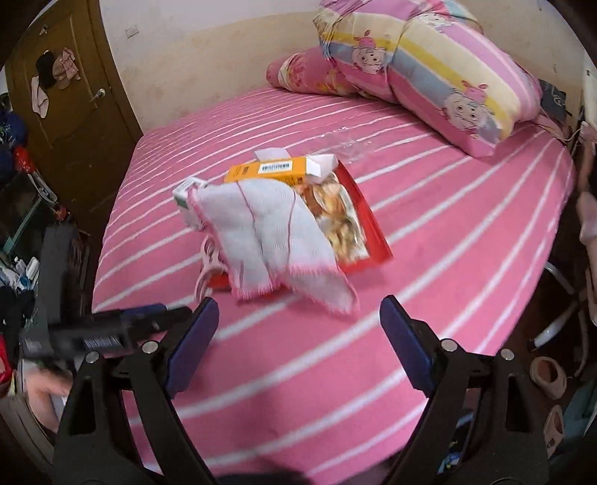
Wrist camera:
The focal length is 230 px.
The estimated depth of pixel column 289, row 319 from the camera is 22.8 centimeters.
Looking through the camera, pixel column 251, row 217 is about 24.6 centimeters away.
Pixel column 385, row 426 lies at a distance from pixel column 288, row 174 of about 31.3 centimeters.
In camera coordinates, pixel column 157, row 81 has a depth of 106.7 centimeters.
